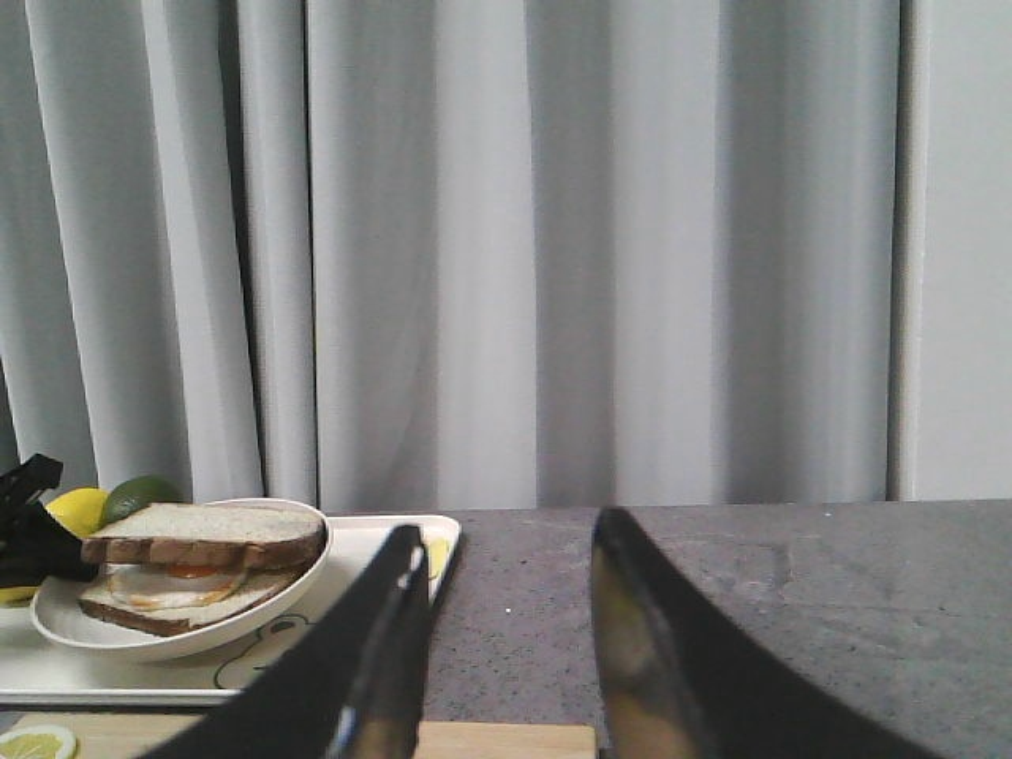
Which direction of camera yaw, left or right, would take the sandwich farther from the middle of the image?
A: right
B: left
A
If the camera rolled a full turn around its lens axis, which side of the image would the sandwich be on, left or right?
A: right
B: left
B
